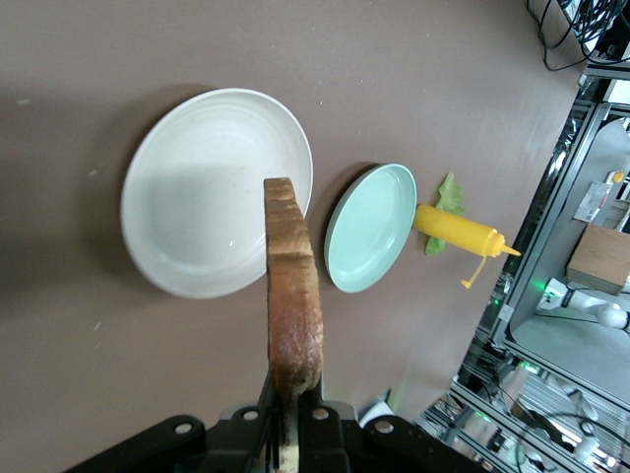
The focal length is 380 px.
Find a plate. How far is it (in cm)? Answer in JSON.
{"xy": [193, 196], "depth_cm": 35.0}
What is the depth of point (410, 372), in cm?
106.7
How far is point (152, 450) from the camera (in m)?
0.10
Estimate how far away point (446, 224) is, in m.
0.68
